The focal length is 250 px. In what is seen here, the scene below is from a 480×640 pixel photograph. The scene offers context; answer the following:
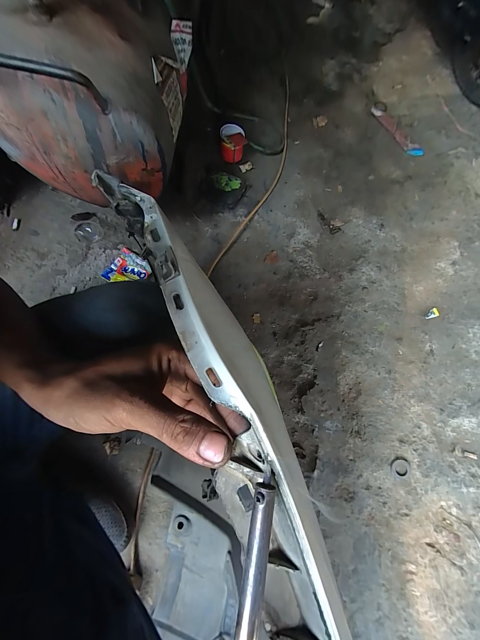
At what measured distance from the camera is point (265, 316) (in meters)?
0.69

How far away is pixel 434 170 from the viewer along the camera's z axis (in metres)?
0.85

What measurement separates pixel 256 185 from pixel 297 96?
1.387 ft

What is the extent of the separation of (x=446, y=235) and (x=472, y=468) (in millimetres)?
660

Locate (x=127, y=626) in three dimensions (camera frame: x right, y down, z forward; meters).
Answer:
(-0.102, 0.276, 0.221)

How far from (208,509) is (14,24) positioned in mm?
833

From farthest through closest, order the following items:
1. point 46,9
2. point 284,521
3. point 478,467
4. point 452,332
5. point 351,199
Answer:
point 351,199 > point 452,332 > point 478,467 > point 46,9 > point 284,521

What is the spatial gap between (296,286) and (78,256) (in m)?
0.60

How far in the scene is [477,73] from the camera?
2.899 feet

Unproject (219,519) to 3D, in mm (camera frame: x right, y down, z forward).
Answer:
(-44, 427, 527)

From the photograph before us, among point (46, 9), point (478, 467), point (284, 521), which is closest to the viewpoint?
point (284, 521)

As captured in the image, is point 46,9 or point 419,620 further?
point 419,620

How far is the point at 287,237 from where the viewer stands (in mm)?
748

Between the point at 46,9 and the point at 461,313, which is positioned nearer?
the point at 46,9

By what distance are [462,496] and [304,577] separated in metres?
0.69

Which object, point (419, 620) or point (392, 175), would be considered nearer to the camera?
point (419, 620)

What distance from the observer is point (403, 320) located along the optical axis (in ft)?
2.31

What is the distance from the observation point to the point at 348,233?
781mm

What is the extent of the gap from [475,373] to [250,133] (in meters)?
1.00

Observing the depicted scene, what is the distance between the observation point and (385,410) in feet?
2.06

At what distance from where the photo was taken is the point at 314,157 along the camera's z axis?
0.84 metres

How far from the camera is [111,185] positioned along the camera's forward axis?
0.696 feet

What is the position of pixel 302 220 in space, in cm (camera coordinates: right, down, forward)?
(18.9, -30.2, 75.7)
